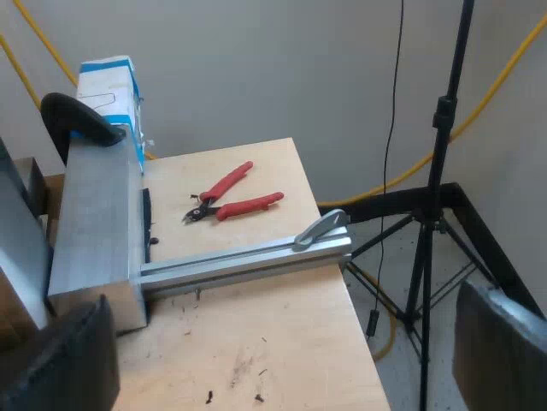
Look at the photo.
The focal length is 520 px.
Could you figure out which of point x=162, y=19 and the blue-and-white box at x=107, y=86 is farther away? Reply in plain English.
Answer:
It's point x=162, y=19.
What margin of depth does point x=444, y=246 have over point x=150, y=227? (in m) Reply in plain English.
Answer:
It's 1.075 metres farther away.
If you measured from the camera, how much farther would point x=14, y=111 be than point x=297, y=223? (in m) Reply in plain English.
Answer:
About 0.538 metres further away.
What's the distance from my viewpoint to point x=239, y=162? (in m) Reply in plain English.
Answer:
That's 0.787 metres.
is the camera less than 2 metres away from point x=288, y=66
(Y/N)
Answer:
Y.
